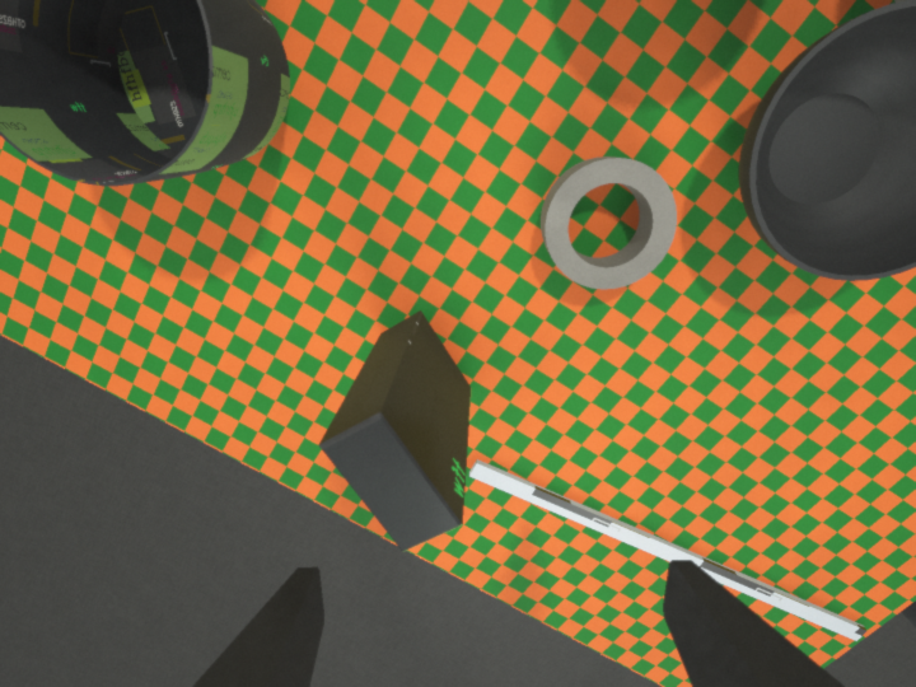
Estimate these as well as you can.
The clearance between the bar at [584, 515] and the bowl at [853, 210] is 14.9 centimetres.
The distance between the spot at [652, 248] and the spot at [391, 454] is 12.8 centimetres.
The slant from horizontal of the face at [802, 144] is 0°.
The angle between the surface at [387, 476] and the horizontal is 0°.
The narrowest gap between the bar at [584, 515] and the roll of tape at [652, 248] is 10.4 centimetres.
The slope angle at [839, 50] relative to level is 54°.
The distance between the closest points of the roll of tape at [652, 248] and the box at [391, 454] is 6.1 centimetres.
